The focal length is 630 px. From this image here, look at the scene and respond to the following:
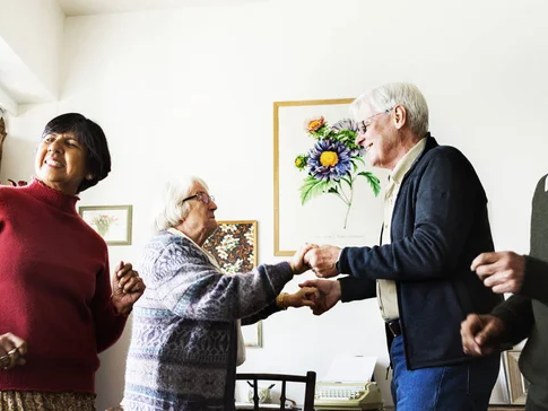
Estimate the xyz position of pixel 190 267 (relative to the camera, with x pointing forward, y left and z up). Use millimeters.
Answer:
(1900, 250, -184)

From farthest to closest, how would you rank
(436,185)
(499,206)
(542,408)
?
(499,206) > (436,185) > (542,408)

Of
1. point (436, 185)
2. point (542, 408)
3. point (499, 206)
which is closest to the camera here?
point (542, 408)

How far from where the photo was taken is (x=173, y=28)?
3.95m

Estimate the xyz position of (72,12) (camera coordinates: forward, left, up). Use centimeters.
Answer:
(402, 126, 121)

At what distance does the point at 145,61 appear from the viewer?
3.93 meters

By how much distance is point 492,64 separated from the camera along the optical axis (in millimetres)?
3568

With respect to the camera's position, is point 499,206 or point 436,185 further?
point 499,206

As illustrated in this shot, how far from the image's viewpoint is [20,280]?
159cm

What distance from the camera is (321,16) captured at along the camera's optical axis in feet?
12.5

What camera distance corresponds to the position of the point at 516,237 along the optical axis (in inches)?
133

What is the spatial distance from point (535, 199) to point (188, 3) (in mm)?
3069

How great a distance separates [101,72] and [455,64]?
214cm

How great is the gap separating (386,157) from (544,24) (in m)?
2.27

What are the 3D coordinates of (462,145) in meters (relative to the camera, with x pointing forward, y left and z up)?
(3.50, -1.06, 0.34)

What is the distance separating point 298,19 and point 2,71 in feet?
5.69

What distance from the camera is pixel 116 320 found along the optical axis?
1901 mm

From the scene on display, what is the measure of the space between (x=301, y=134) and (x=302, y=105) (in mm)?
175

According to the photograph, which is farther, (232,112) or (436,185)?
(232,112)

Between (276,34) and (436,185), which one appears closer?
(436,185)

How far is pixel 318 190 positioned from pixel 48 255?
2.11 m

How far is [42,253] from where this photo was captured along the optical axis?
1.65 m

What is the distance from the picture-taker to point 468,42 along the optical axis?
362 cm
